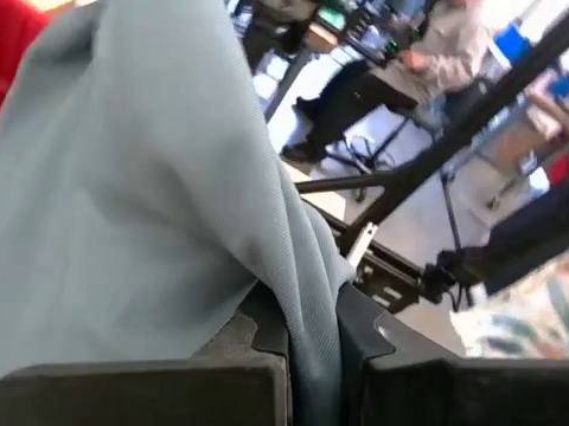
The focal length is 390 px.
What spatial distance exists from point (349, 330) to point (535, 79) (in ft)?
2.18

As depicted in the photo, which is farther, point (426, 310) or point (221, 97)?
point (426, 310)

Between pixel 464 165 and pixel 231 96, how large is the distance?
415.4 centimetres

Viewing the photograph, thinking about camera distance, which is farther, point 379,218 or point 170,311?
point 379,218

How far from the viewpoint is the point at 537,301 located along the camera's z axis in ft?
7.66

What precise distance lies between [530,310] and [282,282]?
108.69 inches

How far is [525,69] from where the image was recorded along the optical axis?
0.57m

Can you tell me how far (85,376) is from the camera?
34 millimetres

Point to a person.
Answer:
(452, 49)

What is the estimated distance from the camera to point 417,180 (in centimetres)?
73.1

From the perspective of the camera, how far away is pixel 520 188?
3.63 meters

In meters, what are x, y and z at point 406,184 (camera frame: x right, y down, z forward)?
(0.230, -0.055, 0.743)

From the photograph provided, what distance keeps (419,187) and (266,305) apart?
71.3cm

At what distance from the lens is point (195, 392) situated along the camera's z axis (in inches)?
1.39

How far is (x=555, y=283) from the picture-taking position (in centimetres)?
229.7

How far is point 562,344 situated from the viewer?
2117mm

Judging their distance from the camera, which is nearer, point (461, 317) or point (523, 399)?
point (523, 399)

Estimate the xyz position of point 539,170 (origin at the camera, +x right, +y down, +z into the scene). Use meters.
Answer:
(2.270, -0.375, 3.511)
